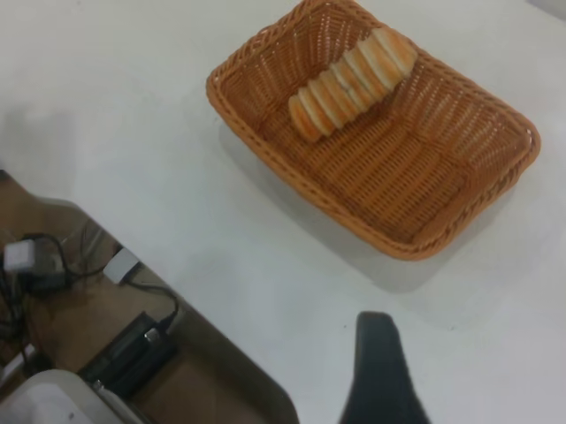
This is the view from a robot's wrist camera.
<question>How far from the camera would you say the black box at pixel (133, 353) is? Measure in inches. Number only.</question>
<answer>53.1</answer>
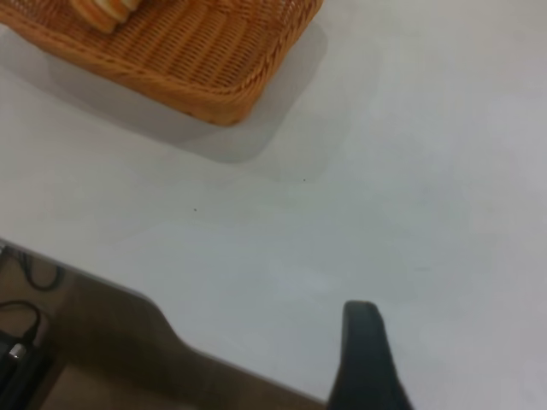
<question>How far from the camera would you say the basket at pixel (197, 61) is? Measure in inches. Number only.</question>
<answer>20.1</answer>
